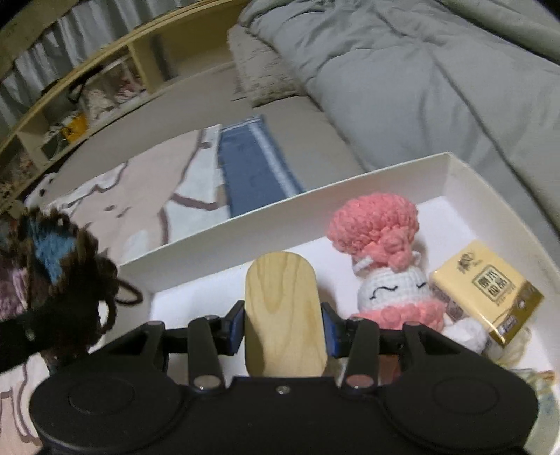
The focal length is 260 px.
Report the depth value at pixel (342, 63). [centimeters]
about 33.1 centimetres
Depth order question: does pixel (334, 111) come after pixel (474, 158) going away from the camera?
yes
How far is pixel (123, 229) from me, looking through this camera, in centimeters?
about 31.8 centimetres
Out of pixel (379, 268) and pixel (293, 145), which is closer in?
pixel (379, 268)
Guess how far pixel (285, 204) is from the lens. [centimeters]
about 19.8 centimetres
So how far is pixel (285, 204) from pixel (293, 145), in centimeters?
about 22.3 centimetres
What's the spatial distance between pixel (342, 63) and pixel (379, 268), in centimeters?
about 35.3 centimetres
